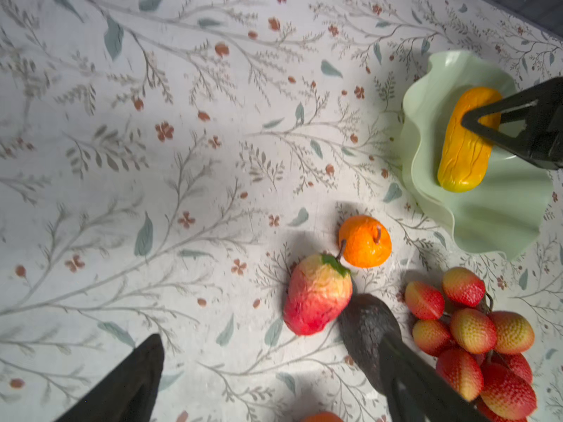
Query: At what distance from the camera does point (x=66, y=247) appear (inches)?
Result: 6.9
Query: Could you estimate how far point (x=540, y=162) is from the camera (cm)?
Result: 23.9
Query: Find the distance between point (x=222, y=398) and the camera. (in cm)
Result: 20.0
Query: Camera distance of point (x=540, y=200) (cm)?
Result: 29.8
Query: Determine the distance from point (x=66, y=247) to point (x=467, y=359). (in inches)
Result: 14.1
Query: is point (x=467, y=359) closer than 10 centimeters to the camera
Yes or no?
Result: no
